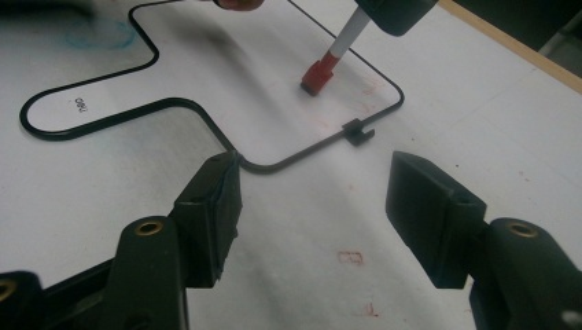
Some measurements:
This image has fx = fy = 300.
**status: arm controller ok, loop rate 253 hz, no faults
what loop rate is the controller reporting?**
253 hz

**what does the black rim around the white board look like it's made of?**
plastic, by the look of it

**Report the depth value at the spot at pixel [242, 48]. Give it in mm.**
251 millimetres

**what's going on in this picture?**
two dark gripper fingers reach over a pale, marked-up surface where a white board with a black rim is lying, with a red-tipped white stick above it and someone's fingers at the top edge.

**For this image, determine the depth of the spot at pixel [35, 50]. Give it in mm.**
211 millimetres

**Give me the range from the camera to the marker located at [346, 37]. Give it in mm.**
187 millimetres

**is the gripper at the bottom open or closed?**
it's open

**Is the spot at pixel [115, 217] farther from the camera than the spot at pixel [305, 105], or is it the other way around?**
the spot at pixel [305, 105]

